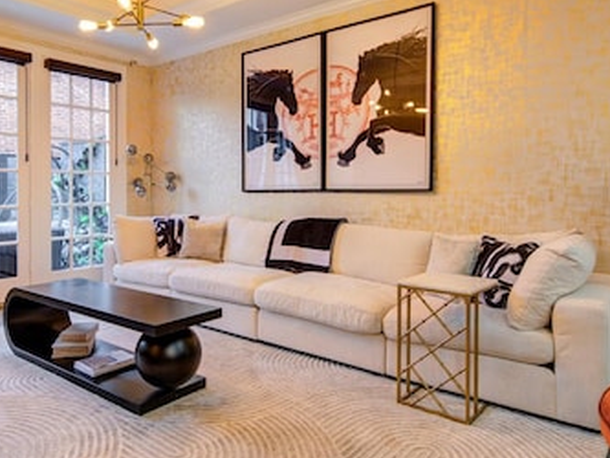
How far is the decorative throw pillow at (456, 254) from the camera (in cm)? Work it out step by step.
Edges: (429, 254), (478, 254)
True size ≈ 30.4 cm
Apparent size = 478 - 429 = 49 px
Focal length ≈ 500 px
Depth = focal length × true size / apparent size = 500 × 30.4 / 49 = 310.2 cm
